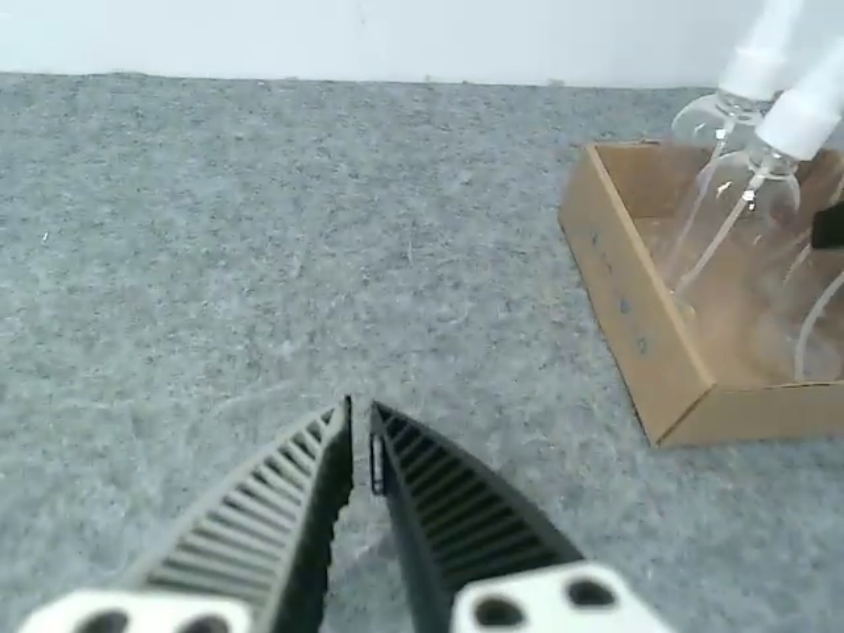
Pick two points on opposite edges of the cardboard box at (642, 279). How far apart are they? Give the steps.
True size ~ 15.9 cm
Edge pixels: (568, 186), (767, 437)
Apparent size = sqrt((767 - 568)**2 + (437 - 186)**2) = 320 px
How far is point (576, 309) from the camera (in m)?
0.30
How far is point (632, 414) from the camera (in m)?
0.26
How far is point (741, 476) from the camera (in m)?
0.24
